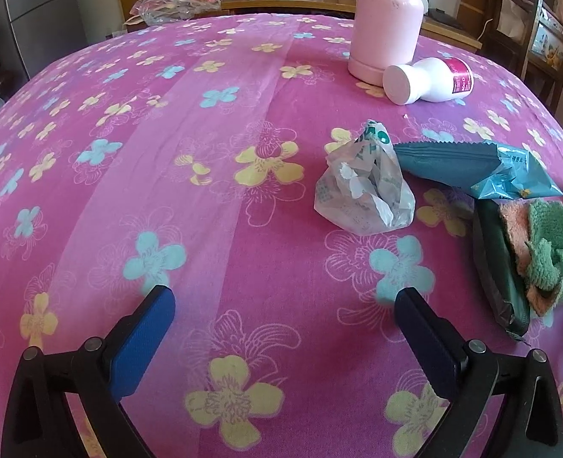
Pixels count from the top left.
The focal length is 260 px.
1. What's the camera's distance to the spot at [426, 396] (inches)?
3.4 in.
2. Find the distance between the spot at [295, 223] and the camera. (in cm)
13.7 cm.
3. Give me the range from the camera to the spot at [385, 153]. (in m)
0.116 m.
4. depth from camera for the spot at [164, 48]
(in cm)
32.9 cm.
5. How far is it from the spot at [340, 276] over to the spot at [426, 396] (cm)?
7.3 cm.
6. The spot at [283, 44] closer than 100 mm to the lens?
Nope.
